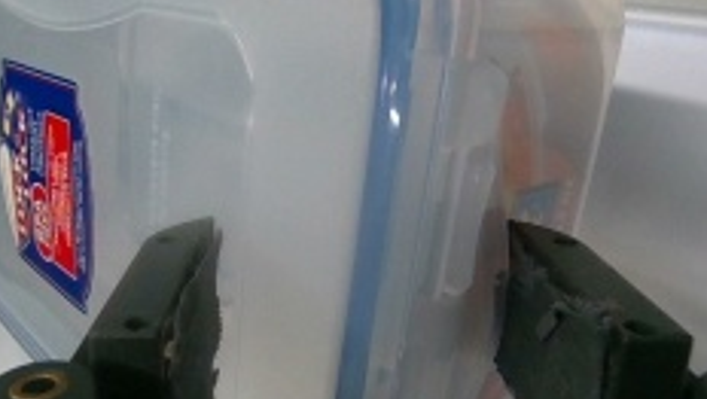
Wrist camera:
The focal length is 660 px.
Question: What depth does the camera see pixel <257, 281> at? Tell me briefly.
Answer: 9.6 centimetres.

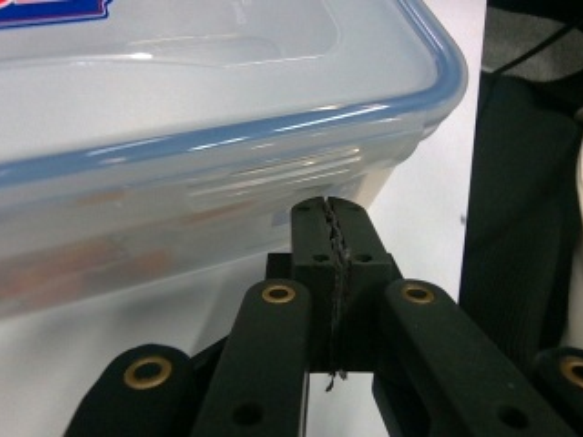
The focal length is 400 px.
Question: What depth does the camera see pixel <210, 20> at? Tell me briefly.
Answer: 19.2 centimetres.

